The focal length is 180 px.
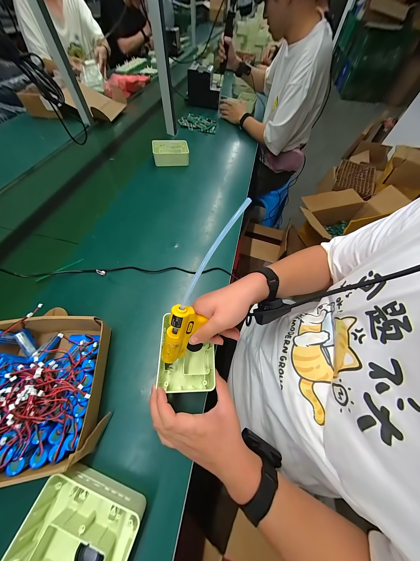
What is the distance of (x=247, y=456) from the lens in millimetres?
274

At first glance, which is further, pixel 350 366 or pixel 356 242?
pixel 356 242

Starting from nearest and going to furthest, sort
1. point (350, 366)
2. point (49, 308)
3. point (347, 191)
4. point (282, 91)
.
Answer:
1. point (350, 366)
2. point (49, 308)
3. point (282, 91)
4. point (347, 191)

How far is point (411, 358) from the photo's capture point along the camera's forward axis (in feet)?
0.609

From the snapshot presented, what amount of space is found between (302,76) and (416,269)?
0.937 metres

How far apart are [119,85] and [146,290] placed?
141.8 cm

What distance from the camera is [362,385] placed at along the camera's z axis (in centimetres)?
22.3

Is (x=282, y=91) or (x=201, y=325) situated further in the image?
(x=282, y=91)

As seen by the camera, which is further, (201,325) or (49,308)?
(49,308)

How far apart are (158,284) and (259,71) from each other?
1.320 m

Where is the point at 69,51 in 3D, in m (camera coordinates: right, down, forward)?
(-0.986, -1.613, 1.253)

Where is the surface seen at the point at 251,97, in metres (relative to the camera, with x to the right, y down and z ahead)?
(0.237, -1.041, 1.014)

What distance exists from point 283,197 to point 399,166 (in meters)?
0.726

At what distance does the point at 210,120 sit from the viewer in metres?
0.971

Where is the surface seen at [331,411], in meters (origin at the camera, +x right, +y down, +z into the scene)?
(0.179, 0.194, 0.263)

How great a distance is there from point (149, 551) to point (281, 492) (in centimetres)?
22.0

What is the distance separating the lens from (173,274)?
479 mm

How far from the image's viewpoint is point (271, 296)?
327 millimetres

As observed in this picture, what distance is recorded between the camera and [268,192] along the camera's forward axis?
1173 mm

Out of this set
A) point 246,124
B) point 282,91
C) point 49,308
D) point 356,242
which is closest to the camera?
point 356,242

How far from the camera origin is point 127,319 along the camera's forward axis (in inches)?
16.62

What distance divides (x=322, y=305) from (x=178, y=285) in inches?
13.19

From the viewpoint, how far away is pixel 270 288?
12.57 inches
